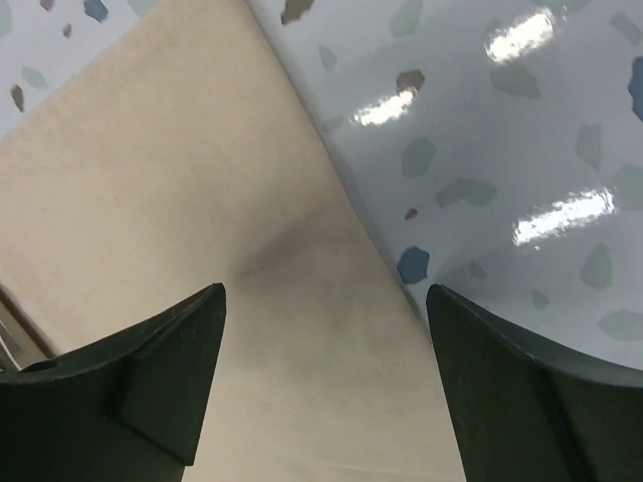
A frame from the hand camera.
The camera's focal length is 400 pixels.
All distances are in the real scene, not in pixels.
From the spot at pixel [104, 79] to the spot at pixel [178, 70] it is 33 mm.
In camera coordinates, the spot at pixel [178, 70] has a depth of 143 mm.
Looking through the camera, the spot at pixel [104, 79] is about 151 mm away.
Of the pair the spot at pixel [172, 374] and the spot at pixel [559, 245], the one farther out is the spot at pixel [559, 245].
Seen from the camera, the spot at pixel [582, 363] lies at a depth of 75 mm.
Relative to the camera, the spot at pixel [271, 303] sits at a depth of 172 mm.
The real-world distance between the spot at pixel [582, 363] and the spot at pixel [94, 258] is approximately 195 mm.
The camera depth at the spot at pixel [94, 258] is 186 mm.
